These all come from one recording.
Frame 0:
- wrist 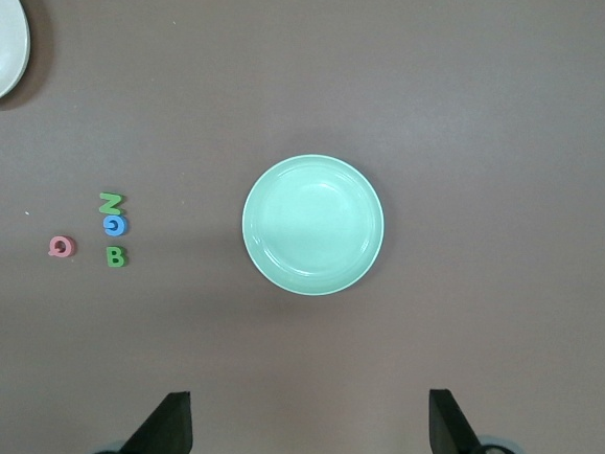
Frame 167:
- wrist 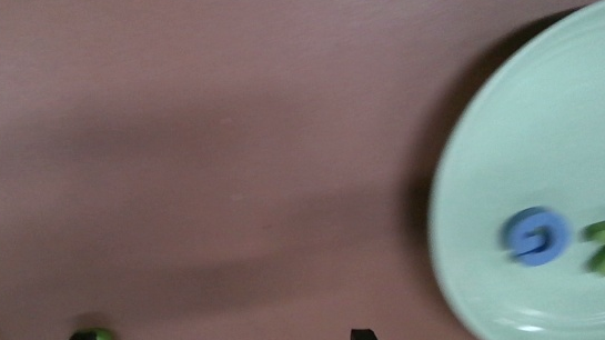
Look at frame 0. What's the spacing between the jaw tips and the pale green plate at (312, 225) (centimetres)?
43.4 cm, roughly.

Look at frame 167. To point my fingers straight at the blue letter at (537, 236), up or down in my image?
Shift up.

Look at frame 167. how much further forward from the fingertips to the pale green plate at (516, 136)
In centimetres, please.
That'd be 6.4 cm.

